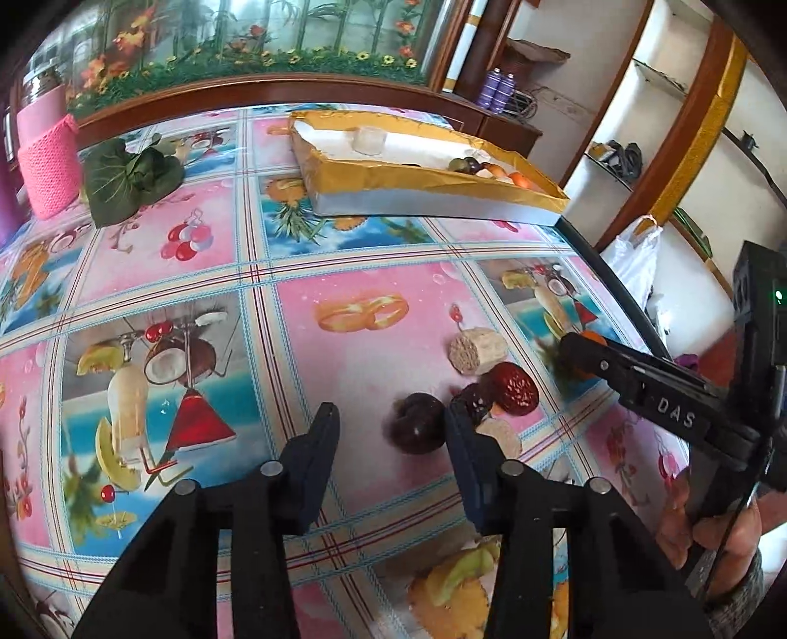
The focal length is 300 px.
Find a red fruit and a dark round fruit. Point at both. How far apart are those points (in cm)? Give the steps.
Red fruit: at (515, 391), depth: about 14.1 cm
Dark round fruit: at (416, 431), depth: about 11.8 cm
Gap across the image: about 5.3 cm
Depth gap = 14.1 - 11.8 = 2.3 cm
Total distance = sqrt(gap across the image^2 + depth gap^2) = sqrt(5.3^2 + 2.3^2) = 5.8 cm
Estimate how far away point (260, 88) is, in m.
0.72
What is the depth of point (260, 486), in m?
0.07
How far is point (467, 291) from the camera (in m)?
0.20
